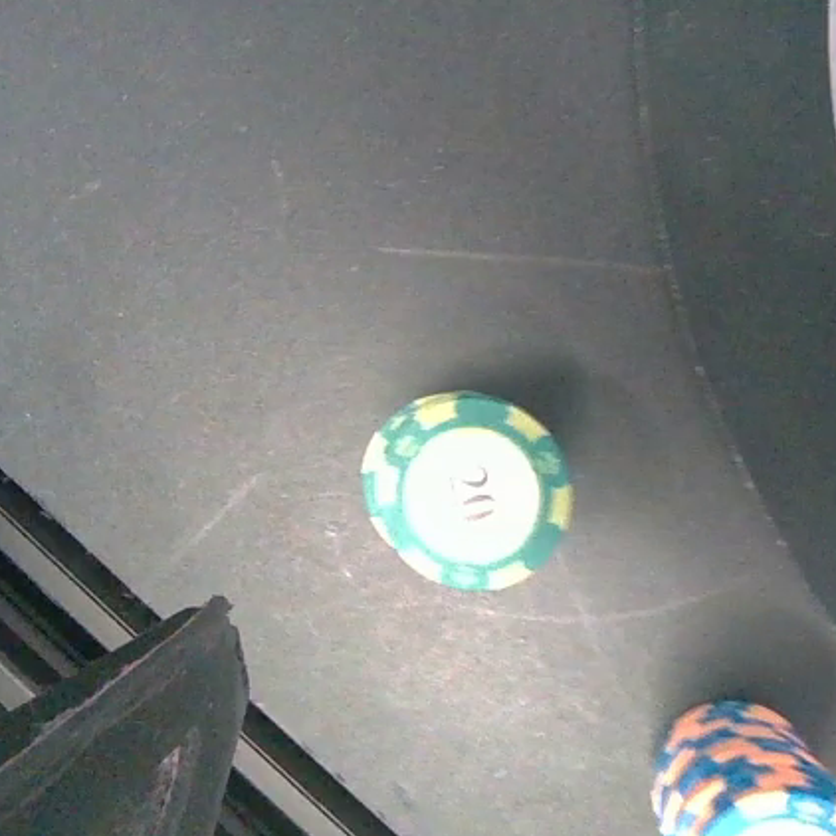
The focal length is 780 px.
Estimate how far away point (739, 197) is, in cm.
18.3
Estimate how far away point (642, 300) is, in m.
0.187
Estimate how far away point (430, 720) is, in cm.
19.7
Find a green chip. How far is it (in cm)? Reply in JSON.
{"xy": [464, 474], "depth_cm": 16.4}
